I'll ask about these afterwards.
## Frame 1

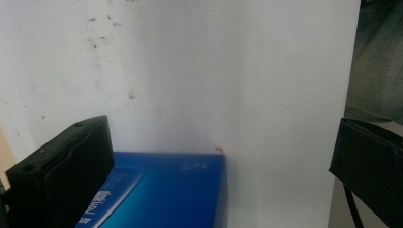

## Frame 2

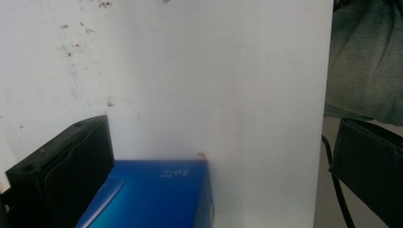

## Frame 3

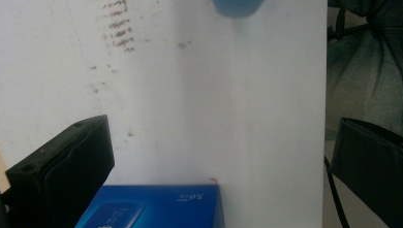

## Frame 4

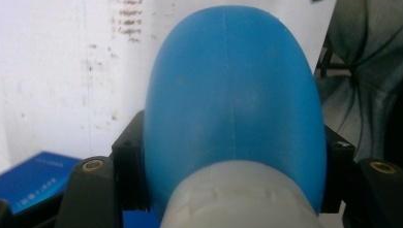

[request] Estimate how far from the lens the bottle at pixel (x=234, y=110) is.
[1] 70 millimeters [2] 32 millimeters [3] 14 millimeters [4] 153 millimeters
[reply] 1
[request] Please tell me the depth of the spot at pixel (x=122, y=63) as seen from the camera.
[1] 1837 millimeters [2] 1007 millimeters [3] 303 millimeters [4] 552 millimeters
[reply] 3
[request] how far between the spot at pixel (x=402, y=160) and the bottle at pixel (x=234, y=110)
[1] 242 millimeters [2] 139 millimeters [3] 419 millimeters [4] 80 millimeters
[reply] 3
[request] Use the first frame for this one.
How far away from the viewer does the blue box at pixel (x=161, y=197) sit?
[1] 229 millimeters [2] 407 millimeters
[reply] 1
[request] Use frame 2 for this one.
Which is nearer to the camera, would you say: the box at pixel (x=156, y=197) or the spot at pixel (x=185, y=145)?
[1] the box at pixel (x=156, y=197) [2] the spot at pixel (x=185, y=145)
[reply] 1
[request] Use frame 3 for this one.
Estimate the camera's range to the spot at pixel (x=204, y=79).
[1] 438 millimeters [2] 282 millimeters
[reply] 2
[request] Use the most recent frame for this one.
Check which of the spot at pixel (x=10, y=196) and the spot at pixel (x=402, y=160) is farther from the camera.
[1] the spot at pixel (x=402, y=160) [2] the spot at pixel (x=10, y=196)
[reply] 1
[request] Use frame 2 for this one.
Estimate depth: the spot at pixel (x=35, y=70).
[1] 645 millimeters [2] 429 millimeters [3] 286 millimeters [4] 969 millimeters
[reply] 3
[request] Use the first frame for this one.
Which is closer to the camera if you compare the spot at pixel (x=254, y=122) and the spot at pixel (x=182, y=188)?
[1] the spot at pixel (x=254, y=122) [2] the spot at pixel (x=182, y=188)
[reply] 2
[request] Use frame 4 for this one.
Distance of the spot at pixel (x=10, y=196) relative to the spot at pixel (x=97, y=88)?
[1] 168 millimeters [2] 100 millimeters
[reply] 1
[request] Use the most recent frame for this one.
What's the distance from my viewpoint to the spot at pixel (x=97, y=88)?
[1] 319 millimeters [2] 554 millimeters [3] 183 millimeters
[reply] 1
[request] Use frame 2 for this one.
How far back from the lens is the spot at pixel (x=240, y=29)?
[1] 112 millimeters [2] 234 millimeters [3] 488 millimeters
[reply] 2
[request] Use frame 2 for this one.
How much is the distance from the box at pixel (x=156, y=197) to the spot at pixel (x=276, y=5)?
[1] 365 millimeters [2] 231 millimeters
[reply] 2
